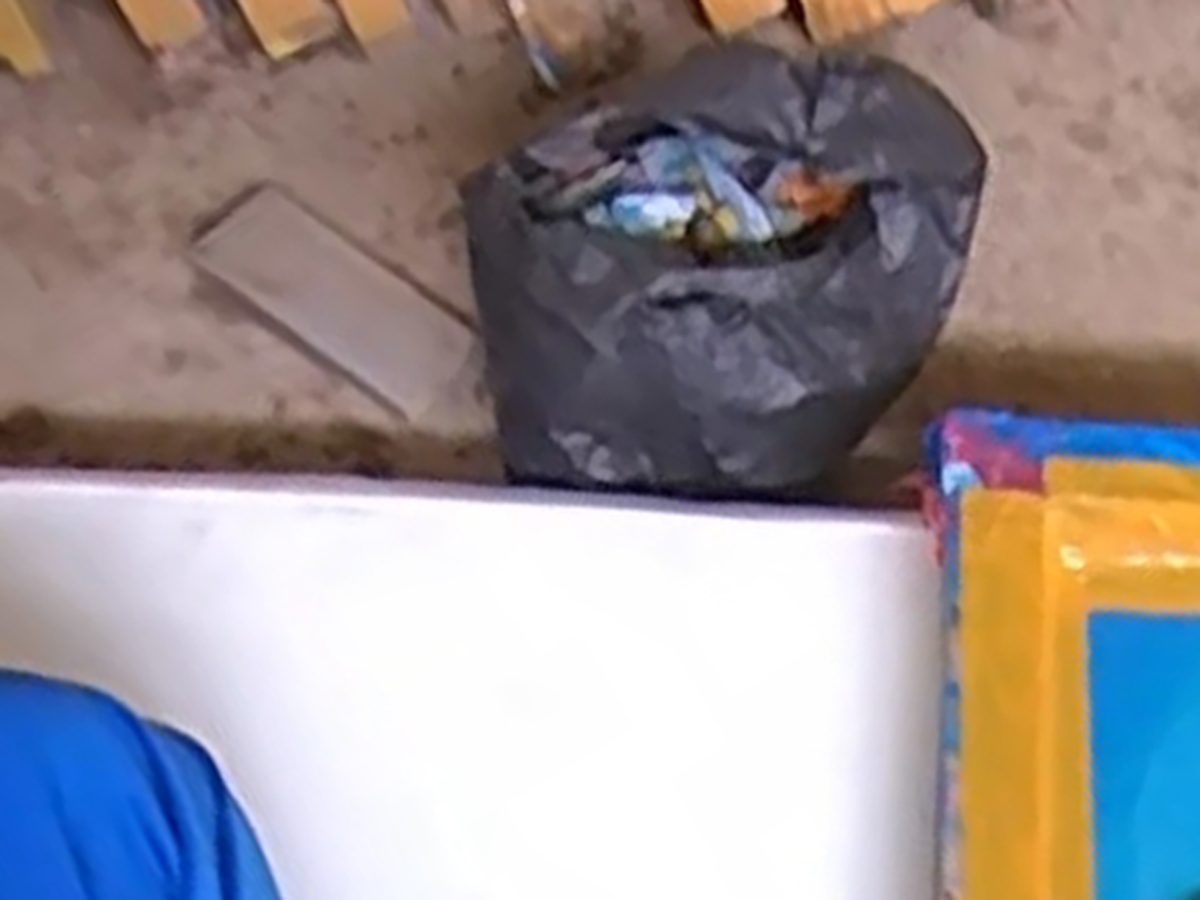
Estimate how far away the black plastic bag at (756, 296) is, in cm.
77.8
